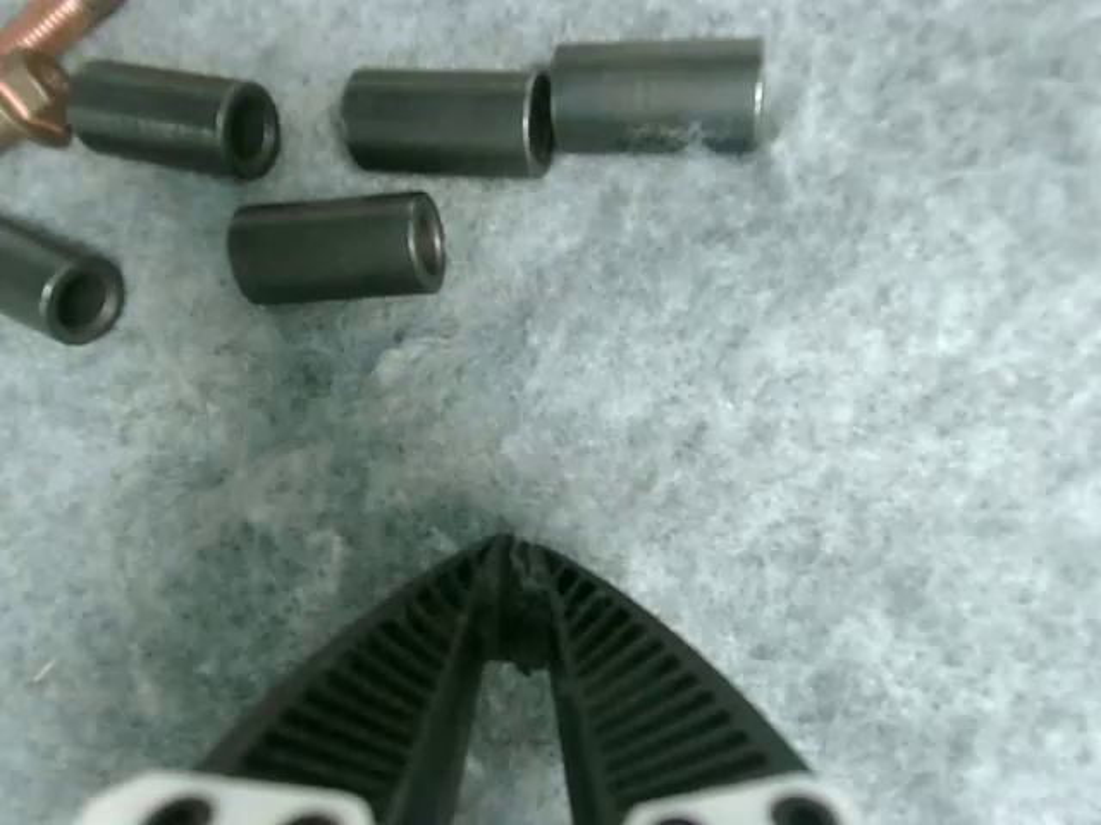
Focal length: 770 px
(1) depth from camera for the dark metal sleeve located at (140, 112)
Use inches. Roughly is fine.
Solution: Roughly 5 inches from the viewpoint.
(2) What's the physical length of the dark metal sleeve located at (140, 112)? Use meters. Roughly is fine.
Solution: Maybe 0.04 meters.
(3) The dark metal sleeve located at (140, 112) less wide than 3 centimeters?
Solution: Yep
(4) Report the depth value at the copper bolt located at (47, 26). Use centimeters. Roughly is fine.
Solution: Approximately 15 centimeters.
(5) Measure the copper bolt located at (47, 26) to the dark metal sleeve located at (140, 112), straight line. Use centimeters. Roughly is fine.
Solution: ~4 centimeters
